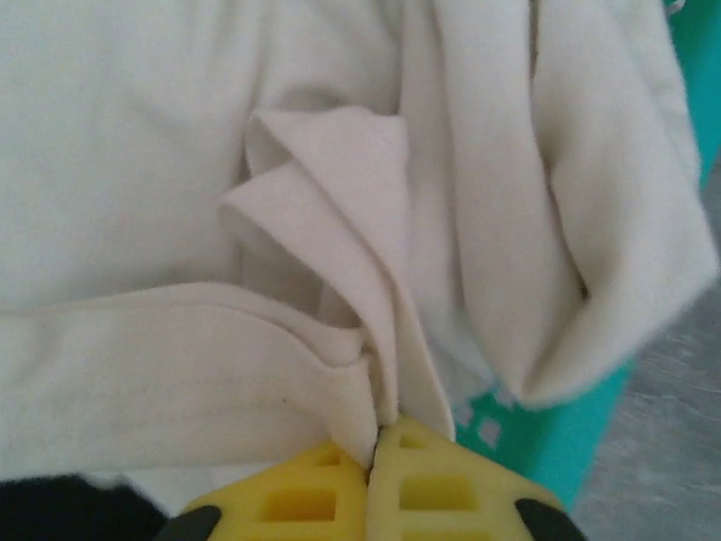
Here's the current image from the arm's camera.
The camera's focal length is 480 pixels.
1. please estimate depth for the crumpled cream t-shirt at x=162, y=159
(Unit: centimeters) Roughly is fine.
11 cm
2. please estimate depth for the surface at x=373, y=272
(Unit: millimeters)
91 mm
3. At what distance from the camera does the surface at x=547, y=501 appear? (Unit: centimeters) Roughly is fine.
6 cm
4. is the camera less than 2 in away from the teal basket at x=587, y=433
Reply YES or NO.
NO
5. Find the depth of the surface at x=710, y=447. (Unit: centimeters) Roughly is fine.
22 cm
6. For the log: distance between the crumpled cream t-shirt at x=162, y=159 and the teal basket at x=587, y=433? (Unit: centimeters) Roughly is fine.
11 cm
